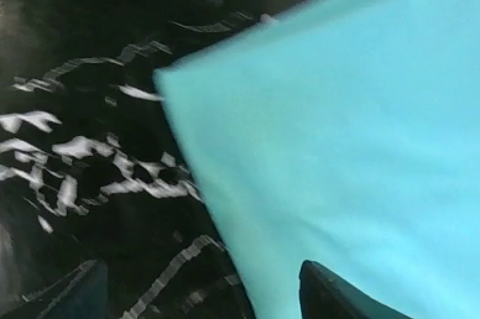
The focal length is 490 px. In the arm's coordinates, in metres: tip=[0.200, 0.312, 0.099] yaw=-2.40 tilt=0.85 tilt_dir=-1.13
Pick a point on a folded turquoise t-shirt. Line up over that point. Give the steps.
Folded turquoise t-shirt: pixel (387, 144)
Spot straight below the gripper: (148, 240)
Offset right in the picture ≈ 0.117 m
Offset up in the picture ≈ 0.045 m
Picture right, in the arm's axes = (cos(yaw), sin(yaw)) = (cos(-2.40), sin(-2.40)) = (-0.737, -0.675)
Picture up, in the arm's axes = (-sin(yaw), cos(yaw)) = (0.675, -0.737)
Move = offset right × picture right + offset up × picture up = 0.117 × (-0.737, -0.675) + 0.045 × (0.675, -0.737) = (-0.056, -0.112) m
New position = tip + move = (0.200, 0.312) + (-0.056, -0.112) = (0.144, 0.200) m
Distance to move = √((-0.056)² + (-0.112)²) = 0.125 m
Lined up to begin with (within 0.02 m)? 0.125 ≥ 0.02, so no
